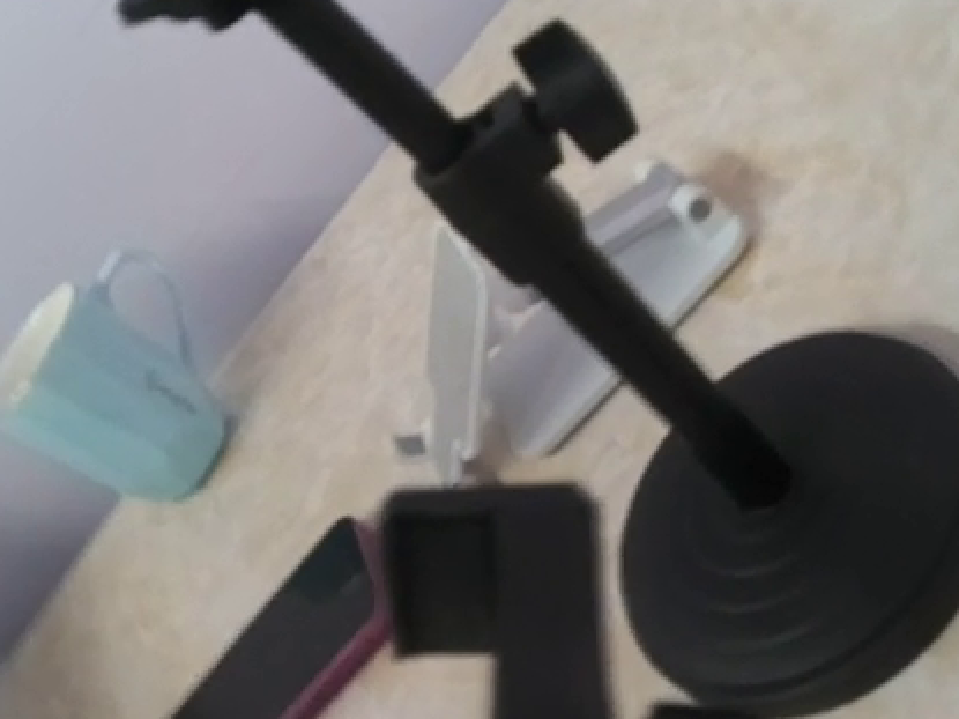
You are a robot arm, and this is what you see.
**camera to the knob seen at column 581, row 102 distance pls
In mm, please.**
214 mm, roughly.

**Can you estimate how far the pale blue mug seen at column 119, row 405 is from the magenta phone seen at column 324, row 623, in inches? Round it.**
The distance is about 8 in.

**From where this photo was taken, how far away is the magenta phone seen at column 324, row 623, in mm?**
It's about 445 mm away.

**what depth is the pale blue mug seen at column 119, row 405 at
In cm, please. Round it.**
The camera is 57 cm from the pale blue mug seen at column 119, row 405.

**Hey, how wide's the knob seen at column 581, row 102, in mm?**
Probably around 16 mm.

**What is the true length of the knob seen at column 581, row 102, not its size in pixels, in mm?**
It's about 26 mm long.

